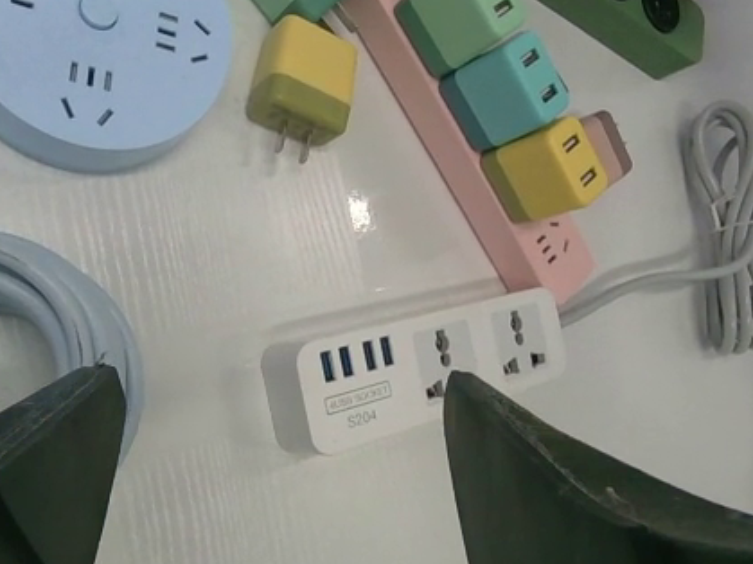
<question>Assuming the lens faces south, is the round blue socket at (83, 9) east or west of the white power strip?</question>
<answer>east</answer>
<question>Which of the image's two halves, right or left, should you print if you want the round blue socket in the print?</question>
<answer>left</answer>
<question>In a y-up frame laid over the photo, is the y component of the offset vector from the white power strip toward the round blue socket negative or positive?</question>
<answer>positive</answer>
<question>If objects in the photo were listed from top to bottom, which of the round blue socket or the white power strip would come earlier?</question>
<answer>the round blue socket</answer>
